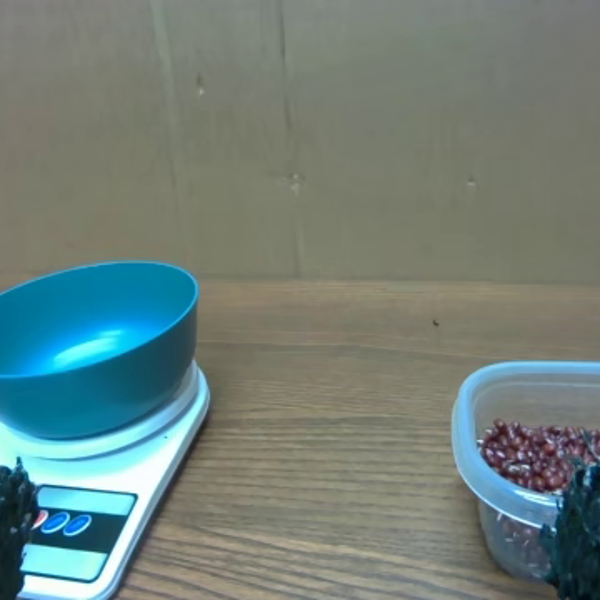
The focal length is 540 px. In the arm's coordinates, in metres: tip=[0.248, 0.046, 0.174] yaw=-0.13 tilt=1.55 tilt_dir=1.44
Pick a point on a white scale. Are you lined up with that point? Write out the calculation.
White scale: pixel (100, 475)
Spot straight below the gripper: below the picture
Error right in the picture ≈ -0.138 m
Error up in the picture ≈ 0.184 m
Picture right, in the arm's axes = (cos(yaw), sin(yaw)) = (cos(-0.13), sin(-0.13)) = (0.992, -0.130)
Picture up, in the arm's axes = (-sin(yaw), cos(yaw)) = (0.130, 0.992)
Move = error right * picture right + error up * picture up = -0.138 * (0.992, -0.130) + 0.184 * (0.130, 0.992) = (-0.113, 0.200) m
Goal = tip + move = (0.248, 0.046) + (-0.113, 0.200) = (0.135, 0.246) m
Distance to move = sqrt((-0.113)^2 + 0.200^2) = 0.230 m
Lined up (within 0.02 m)? 0.230 >= 0.02, so no
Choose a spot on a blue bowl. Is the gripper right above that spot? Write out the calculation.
Blue bowl: pixel (70, 350)
Spot straight below the gripper: below the picture
Error right in the picture ≈ -0.197 m
Error up in the picture ≈ 0.301 m
Picture right, in the arm's axes = (cos(yaw), sin(yaw)) = (cos(-0.13), sin(-0.13)) = (0.992, -0.130)
Picture up, in the arm's axes = (-sin(yaw), cos(yaw)) = (0.130, 0.992)
Move = error right * picture right + error up * picture up = -0.197 * (0.992, -0.130) + 0.301 * (0.130, 0.992) = (-0.156, 0.324) m
Goal = tip + move = (0.248, 0.046) + (-0.156, 0.324) = (0.092, 0.370) m
Distance to move = sqrt((-0.156)^2 + 0.324^2) = 0.360 m
Lined up (within 0.02 m)? 0.360 >= 0.02, so no
